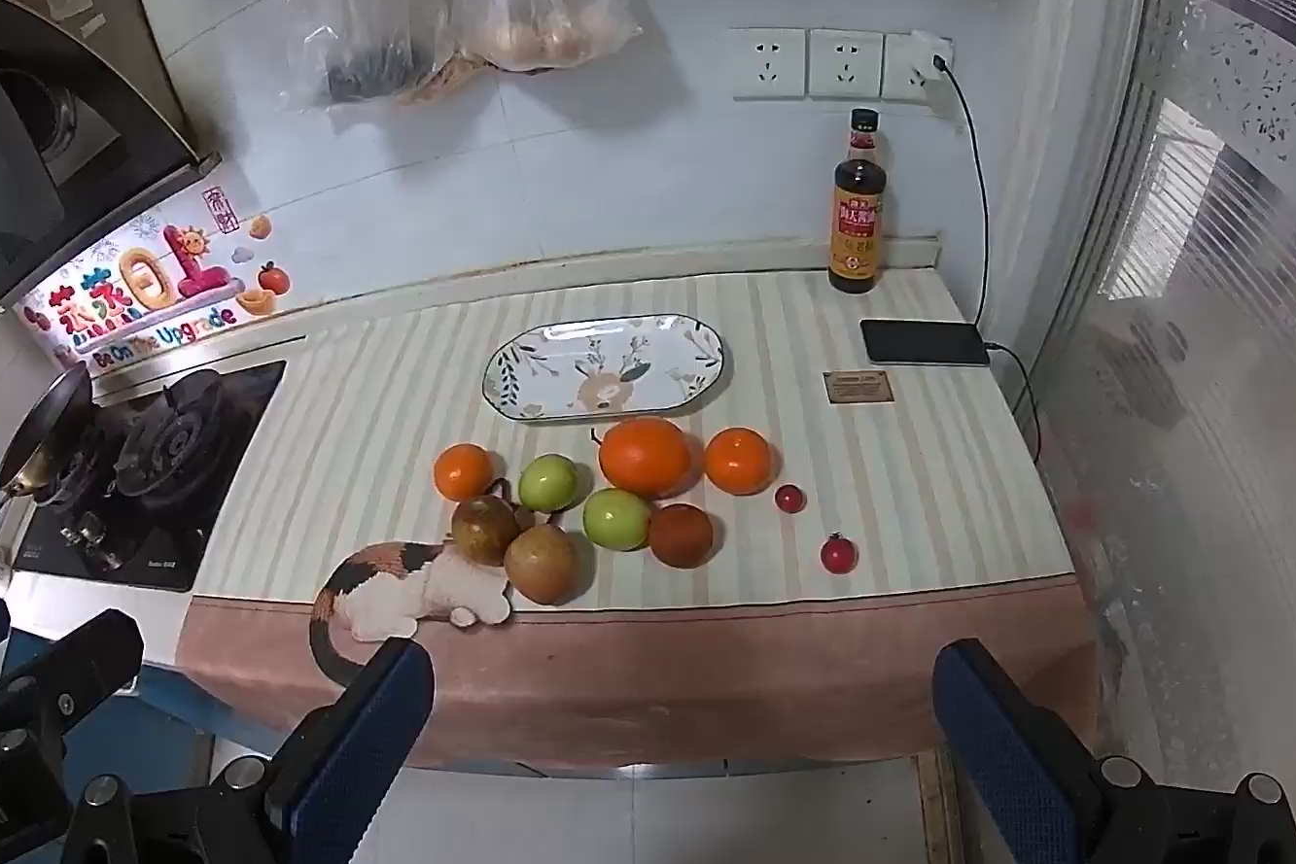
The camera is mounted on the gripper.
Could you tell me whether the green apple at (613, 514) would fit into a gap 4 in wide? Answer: Yes
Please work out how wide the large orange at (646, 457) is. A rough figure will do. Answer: Edge to edge, the large orange at (646, 457) spans 3 in.
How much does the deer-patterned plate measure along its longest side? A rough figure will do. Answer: The overall length of the deer-patterned plate works out to 11 in.
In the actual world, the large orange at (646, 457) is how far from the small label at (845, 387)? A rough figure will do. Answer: Taking depth into account, the large orange at (646, 457) and the small label at (845, 387) are 10 in apart.
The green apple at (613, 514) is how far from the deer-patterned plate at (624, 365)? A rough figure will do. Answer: Straight-line distance, the deer-patterned plate at (624, 365) to the green apple at (613, 514): 9 in.
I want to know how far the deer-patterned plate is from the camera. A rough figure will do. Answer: Looking through the camera, the deer-patterned plate is about 27 in away.
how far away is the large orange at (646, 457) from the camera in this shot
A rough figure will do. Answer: The picture puts the large orange at (646, 457) at a depth of 21 in.
